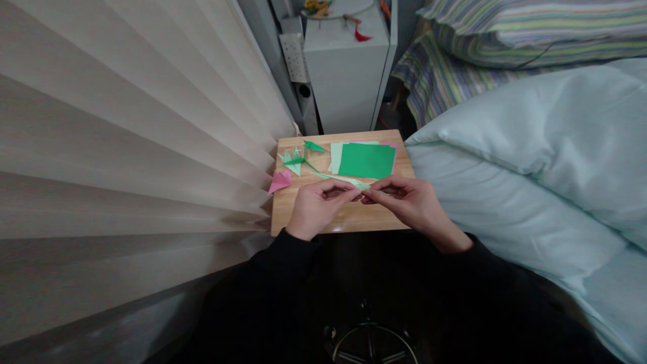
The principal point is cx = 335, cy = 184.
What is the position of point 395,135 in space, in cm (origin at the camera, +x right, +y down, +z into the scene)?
(19.2, -20.8, 51.7)

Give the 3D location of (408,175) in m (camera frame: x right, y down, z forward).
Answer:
(0.203, -0.030, 0.445)

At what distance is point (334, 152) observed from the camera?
50.2 centimetres

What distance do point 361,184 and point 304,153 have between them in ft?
1.03

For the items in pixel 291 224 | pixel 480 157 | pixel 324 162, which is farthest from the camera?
pixel 324 162

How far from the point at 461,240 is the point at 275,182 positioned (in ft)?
1.36

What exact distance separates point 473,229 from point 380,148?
0.35 metres

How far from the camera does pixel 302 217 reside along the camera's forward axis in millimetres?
212

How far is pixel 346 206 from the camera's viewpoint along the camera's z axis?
0.44 m

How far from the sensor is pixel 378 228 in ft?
1.27

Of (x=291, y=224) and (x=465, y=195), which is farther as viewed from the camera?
(x=465, y=195)

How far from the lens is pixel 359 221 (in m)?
0.40

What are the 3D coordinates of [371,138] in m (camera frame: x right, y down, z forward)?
(0.115, -0.194, 0.516)

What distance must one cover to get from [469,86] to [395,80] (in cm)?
67.5

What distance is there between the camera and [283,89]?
2.166 ft

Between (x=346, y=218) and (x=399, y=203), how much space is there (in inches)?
9.07

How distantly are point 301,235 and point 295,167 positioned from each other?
32.1cm

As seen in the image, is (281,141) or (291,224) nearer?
(291,224)

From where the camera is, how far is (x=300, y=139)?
1.757ft

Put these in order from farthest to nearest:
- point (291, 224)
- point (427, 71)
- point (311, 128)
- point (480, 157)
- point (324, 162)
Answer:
point (311, 128) > point (427, 71) > point (324, 162) > point (480, 157) > point (291, 224)

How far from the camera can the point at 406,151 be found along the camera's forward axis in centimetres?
49.7

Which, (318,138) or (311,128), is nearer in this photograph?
(318,138)

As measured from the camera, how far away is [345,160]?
0.48 meters
